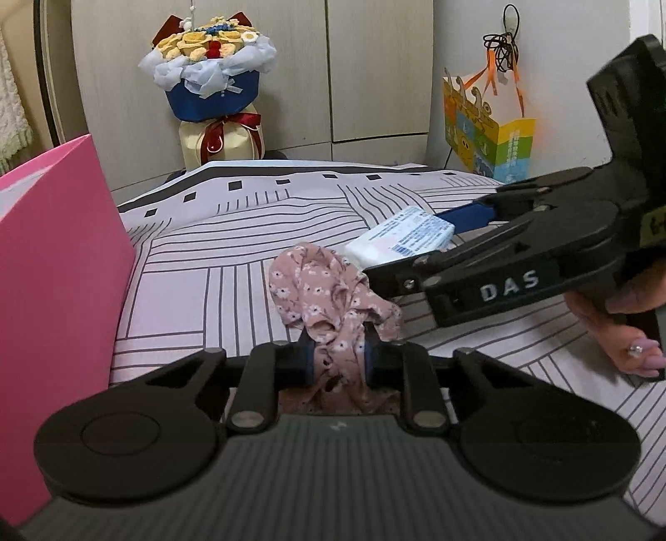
How far away from the viewer does the striped sheet at <233, 233> sit in mm? Use a full sentence.
Along the camera's viewing axis, the striped sheet at <233, 233> is 251 mm out.
The bright paper bag at <487, 129> — depth in mm? Use a full sentence.
Relative to the camera, the bright paper bag at <487, 129> sits at a depth of 531 mm.
Report the depth value at the spot at pixel <533, 258>. (in mm) Use a full sentence.
The distance from the camera to the spot at pixel <533, 258> is 87 mm.
